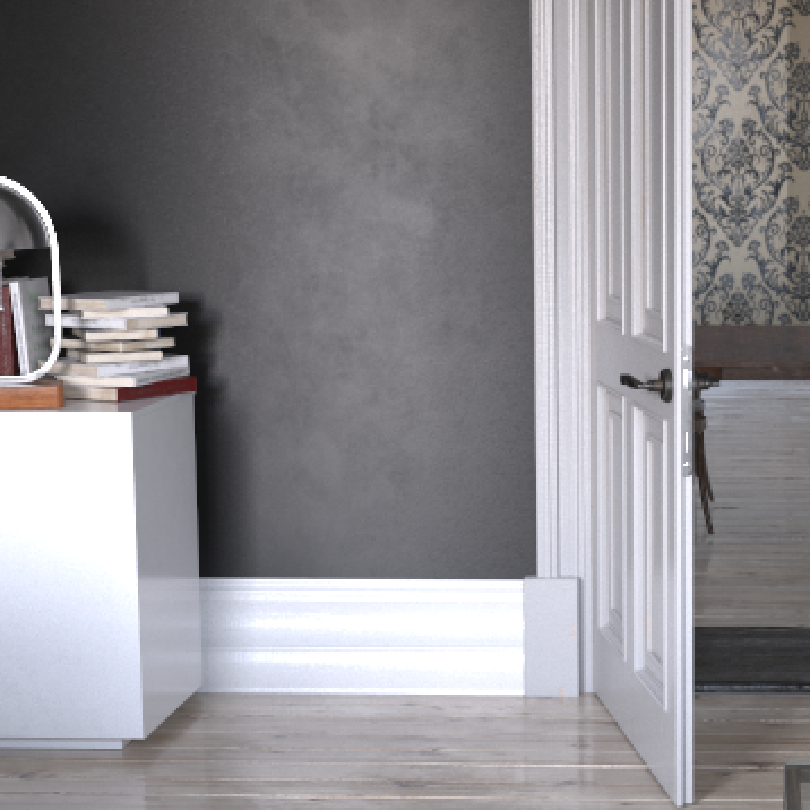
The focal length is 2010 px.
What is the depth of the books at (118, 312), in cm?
540.8
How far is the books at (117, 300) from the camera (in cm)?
536.5
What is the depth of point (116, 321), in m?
5.38
